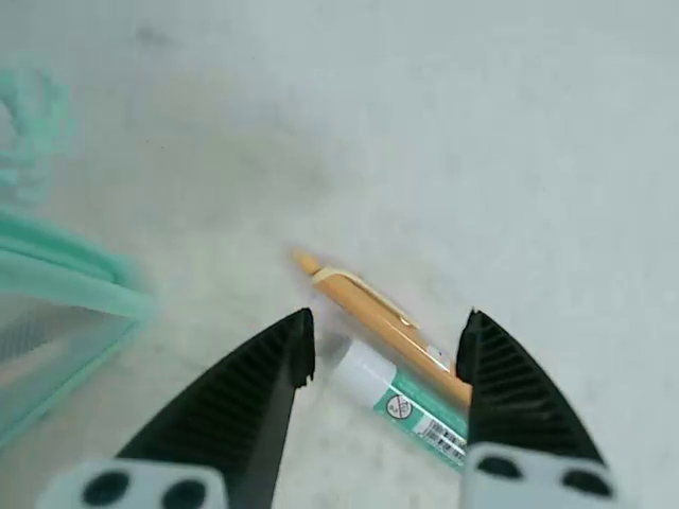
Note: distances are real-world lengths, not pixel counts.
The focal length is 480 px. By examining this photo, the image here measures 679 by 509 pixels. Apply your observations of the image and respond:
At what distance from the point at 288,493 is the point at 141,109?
17.2cm

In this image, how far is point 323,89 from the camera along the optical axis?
0.202 metres

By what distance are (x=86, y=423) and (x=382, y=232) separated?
145 millimetres

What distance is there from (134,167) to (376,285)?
4.38 inches

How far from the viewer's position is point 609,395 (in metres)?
0.217

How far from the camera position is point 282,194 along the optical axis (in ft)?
0.661

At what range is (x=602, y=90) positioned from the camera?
8.34 inches

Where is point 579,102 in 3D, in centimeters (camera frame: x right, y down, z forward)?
(10.0, -6.7, 21.1)

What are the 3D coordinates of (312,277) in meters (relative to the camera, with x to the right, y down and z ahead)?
(-0.017, 0.009, 0.203)

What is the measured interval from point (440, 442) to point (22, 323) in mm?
176

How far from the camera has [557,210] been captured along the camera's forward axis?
0.212 meters

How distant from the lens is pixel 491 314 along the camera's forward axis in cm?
21.0

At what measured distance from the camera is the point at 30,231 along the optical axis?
18.7 centimetres

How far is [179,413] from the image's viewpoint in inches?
3.61

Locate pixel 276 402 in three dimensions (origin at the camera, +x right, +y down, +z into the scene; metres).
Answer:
(-0.017, 0.032, 0.105)

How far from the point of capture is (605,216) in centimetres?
21.4

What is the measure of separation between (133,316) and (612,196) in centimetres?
21.3

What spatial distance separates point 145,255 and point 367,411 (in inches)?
4.50
